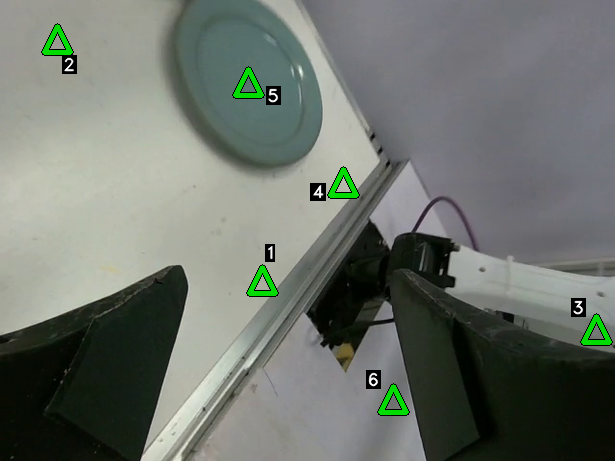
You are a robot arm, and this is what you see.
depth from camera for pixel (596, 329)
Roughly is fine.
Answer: 40 cm
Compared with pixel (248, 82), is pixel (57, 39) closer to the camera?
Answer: yep
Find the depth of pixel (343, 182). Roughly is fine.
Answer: 57 cm
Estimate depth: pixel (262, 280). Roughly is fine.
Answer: 44 cm
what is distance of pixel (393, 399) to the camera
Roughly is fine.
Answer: 58 cm
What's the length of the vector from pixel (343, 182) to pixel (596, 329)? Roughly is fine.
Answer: 36 cm
